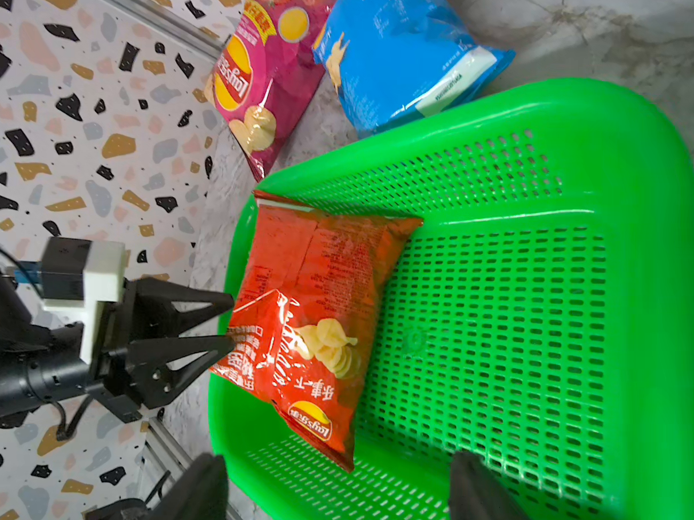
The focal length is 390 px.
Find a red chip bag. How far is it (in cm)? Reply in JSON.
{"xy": [320, 265], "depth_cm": 32.7}
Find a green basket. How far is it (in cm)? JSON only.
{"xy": [534, 365], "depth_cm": 26.4}
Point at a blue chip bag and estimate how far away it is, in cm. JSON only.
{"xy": [397, 51], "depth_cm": 32.2}
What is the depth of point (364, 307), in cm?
32.0
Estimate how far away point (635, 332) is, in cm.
15.4
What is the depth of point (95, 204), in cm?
71.2
